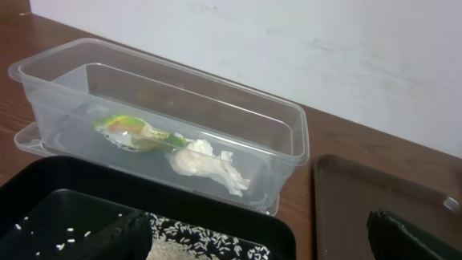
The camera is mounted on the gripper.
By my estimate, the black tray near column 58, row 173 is 262 mm from the camera.
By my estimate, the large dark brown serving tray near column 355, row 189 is 423 mm from the camera.
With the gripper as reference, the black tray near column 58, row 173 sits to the left.
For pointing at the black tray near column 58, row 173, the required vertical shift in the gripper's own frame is down.
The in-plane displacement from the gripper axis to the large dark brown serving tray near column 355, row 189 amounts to 158 mm to the right and 200 mm down.
